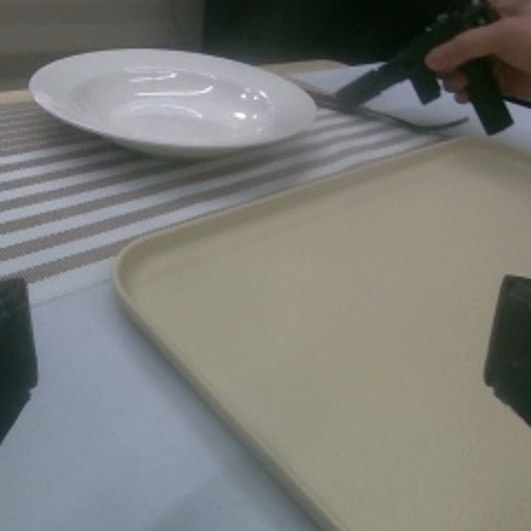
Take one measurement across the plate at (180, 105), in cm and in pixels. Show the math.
True size ≈ 20.3 cm
Edges: (31, 92), (315, 116)
Size in pixels = √((315 - 31)² + (116 - 92)²) = 285 px
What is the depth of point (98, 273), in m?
0.235
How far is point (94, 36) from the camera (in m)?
1.523
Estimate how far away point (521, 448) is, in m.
0.177
